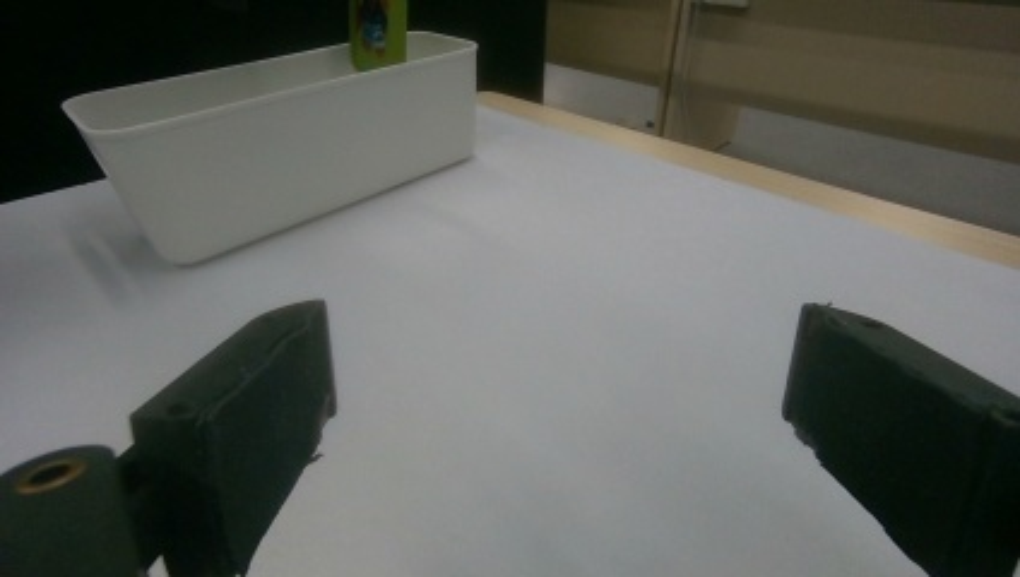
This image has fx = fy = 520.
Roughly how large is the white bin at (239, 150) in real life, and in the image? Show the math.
True size ≈ 25.7 cm
Opposite edges: (112, 183), (473, 113)
Size in pixels = sqrt((473 - 112)^2 + (183 - 113)^2) = 368 px
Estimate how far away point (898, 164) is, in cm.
207.7
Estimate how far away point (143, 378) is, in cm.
26.3
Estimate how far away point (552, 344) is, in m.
0.28
